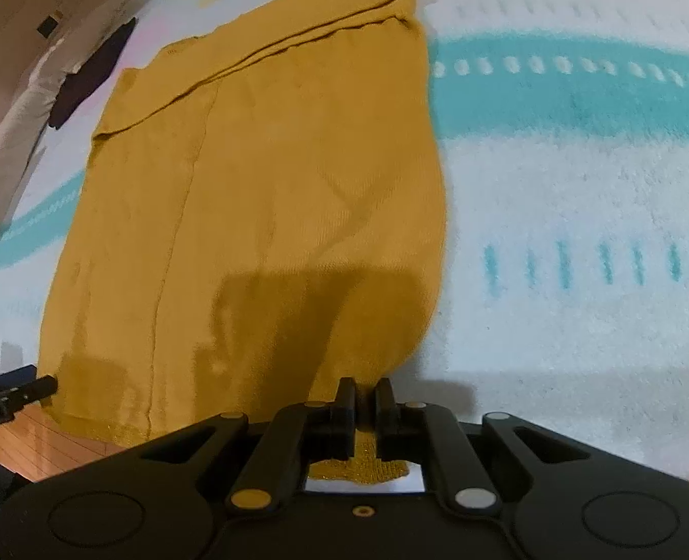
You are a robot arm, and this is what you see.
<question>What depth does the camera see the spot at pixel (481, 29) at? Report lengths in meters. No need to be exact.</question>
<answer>0.22</answer>
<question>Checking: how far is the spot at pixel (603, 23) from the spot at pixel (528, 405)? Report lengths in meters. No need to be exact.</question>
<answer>0.28</answer>
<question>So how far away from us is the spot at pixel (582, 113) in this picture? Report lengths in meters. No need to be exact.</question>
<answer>0.17</answer>
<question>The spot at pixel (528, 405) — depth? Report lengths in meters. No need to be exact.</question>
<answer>0.13</answer>
